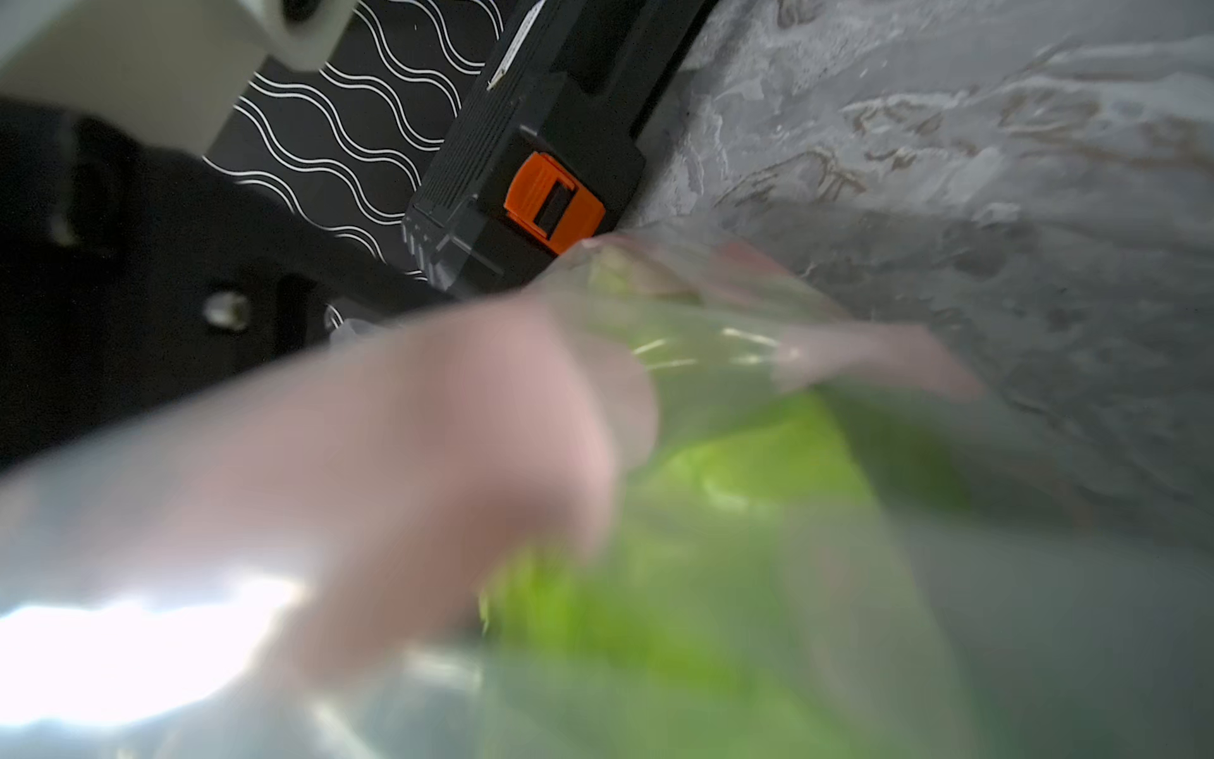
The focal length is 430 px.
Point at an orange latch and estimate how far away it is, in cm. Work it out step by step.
Position in the image: (554, 207)
Edges: (529, 233), (575, 179)
Size in pixels = √((575 - 529)² + (233 - 179)²) = 71 px
Real size ≈ 3.6 cm
Depth = focal length × real size / size in pixels = 430 × 3.6 / 71 = 21.8 cm
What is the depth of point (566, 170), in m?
0.217
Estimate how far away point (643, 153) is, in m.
0.263
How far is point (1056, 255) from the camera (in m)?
0.098
